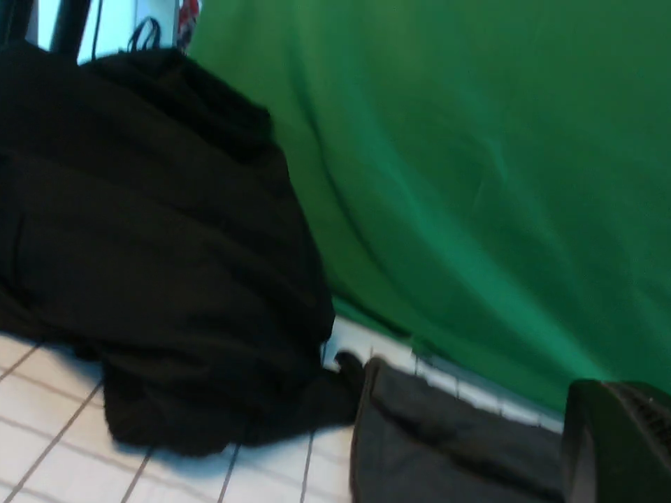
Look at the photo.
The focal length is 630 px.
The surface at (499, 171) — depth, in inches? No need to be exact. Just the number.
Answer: 23
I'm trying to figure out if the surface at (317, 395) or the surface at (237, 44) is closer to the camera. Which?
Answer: surface at (317, 395)
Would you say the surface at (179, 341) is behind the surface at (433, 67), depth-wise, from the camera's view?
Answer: no
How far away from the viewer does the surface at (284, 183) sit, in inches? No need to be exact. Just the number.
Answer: 20
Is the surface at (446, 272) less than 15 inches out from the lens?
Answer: no
